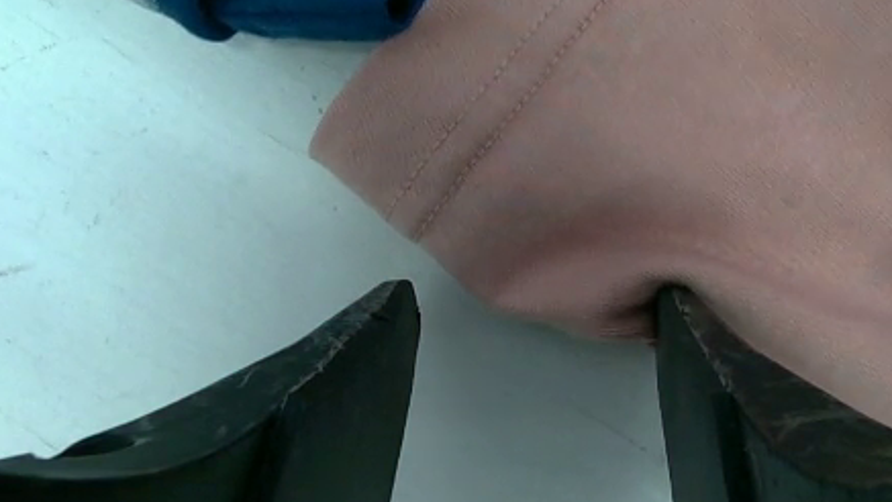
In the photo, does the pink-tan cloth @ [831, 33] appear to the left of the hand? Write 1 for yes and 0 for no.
0
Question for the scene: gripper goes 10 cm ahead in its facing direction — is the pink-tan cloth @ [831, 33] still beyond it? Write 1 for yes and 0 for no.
0
